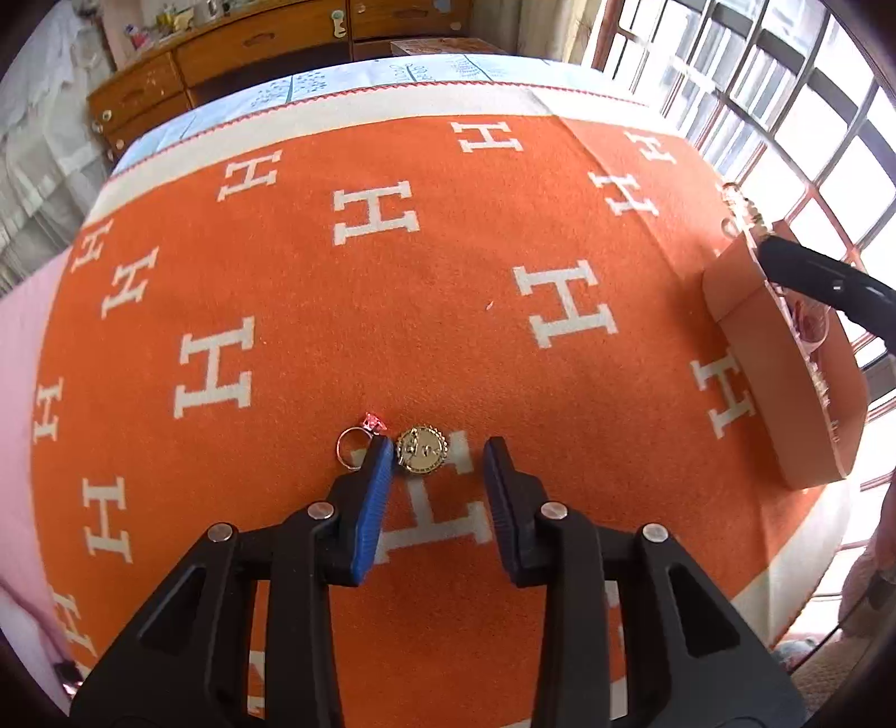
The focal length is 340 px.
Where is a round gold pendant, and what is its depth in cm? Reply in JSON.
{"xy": [421, 448], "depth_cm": 12.5}
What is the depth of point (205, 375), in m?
0.136
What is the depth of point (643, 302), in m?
0.163
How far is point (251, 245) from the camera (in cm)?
16.7
